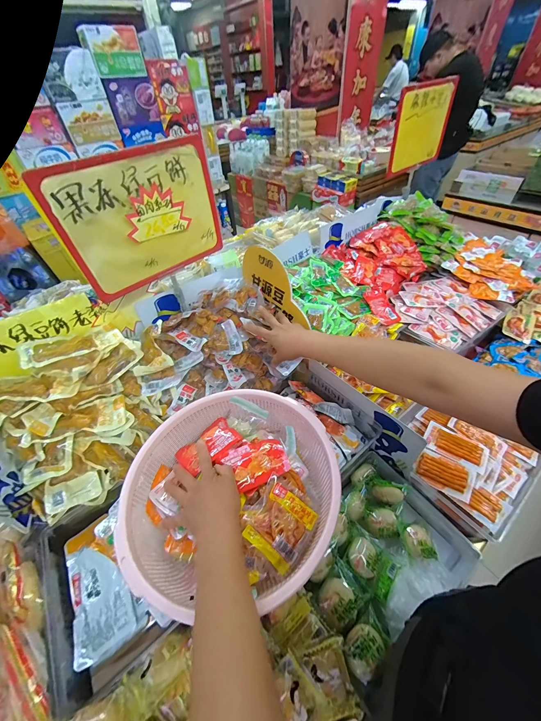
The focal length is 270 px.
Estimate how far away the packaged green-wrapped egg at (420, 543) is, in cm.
52.0
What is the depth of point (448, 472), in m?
0.556
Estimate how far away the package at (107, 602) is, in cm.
41.4
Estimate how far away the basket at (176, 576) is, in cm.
43.3
